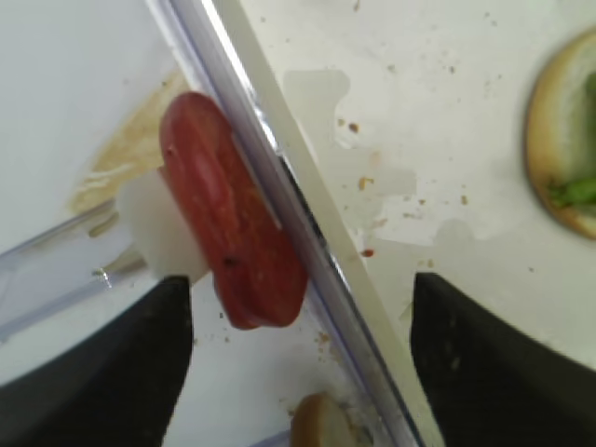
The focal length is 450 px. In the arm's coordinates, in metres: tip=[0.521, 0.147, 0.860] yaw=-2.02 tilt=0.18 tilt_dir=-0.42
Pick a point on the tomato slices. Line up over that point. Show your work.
Tomato slices: pixel (232, 214)
Where the gripper would land: (301, 248)
Gap right in the picture ≈ -0.022 m
Gap up in the picture ≈ 0.018 m
Picture right, in the arm's axes = (cos(yaw), sin(yaw)) = (cos(-2.02), sin(-2.02)) = (-0.434, -0.901)
Picture up, in the arm's axes = (-sin(yaw), cos(yaw)) = (0.901, -0.434)
Move = gap right × picture right + gap up × picture up = -0.022 × (-0.434, -0.901) + 0.018 × (0.901, -0.434) = (0.026, 0.012) m
New position = tip + move = (0.521, 0.147) + (0.026, 0.012) = (0.547, 0.159) m
Distance to move = √(0.026² + 0.012²) = 0.029 m
Lined up before moving (within 0.02 m)? 0.029 ≥ 0.02, so no
